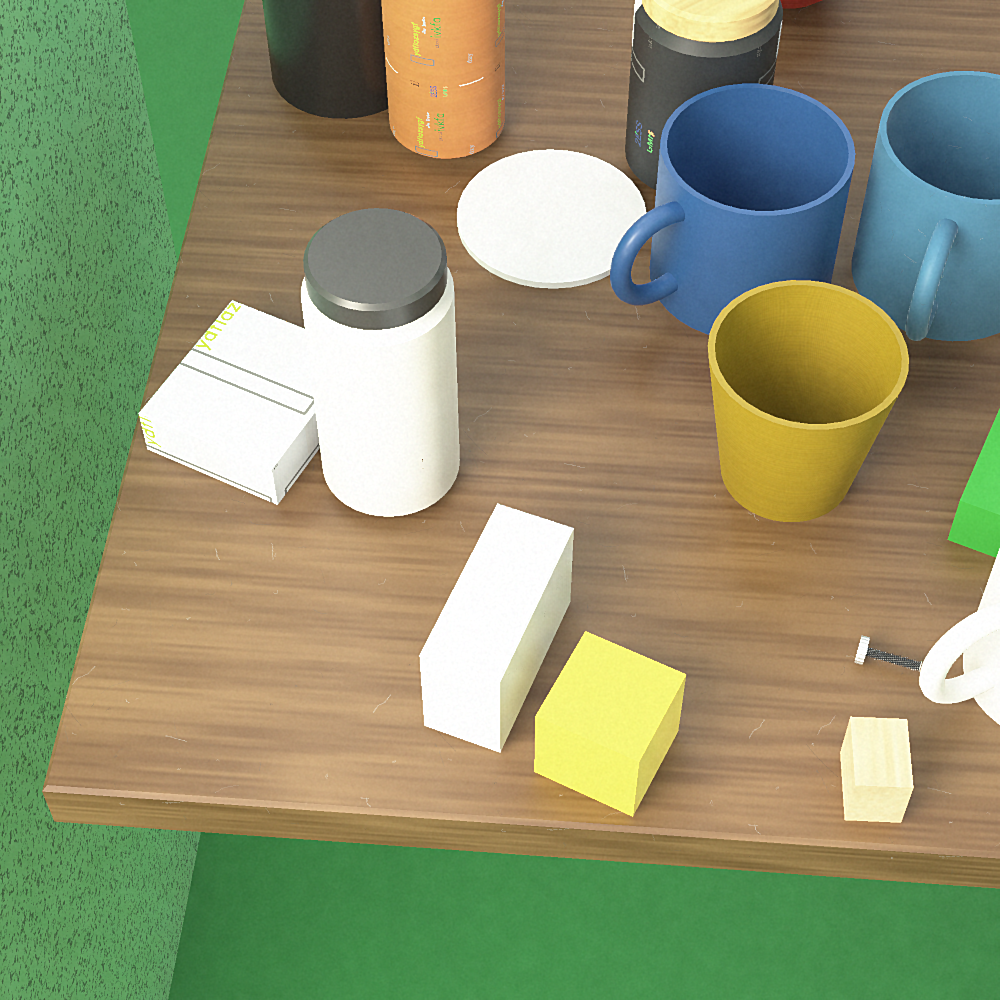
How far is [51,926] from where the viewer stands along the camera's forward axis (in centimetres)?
115.9

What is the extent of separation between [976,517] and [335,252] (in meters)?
0.300

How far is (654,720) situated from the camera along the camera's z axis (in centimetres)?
72.5

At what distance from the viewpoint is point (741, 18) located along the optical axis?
0.871 m

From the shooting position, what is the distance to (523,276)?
0.926 m

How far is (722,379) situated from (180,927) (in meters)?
0.932

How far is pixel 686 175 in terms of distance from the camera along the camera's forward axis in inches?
36.30

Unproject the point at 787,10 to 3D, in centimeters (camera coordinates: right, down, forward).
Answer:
(16.2, -27.6, 105.6)

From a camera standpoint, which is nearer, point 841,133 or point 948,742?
point 948,742

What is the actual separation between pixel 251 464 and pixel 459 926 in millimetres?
814

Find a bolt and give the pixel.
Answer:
(883, 656)

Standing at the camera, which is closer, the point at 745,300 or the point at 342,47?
the point at 745,300

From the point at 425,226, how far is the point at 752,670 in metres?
0.231

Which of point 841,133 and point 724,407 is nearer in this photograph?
point 724,407

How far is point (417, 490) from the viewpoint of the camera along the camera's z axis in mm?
823

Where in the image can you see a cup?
(800, 379)

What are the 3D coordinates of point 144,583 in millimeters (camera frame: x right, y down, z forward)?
(-156, 37, 819)

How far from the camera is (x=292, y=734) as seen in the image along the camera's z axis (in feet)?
2.536

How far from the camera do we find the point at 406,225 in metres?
0.757
